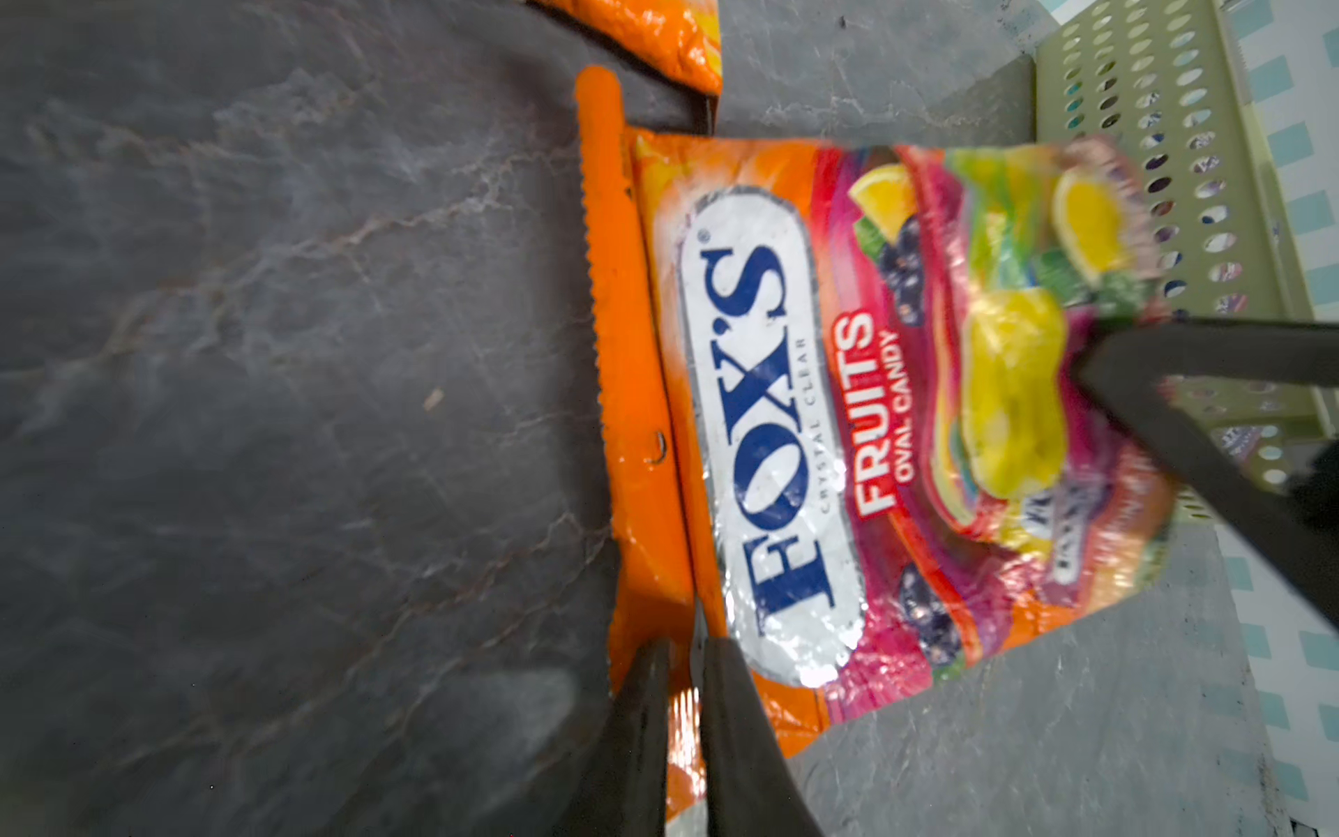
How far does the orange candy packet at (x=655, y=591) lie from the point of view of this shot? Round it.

4 inches.

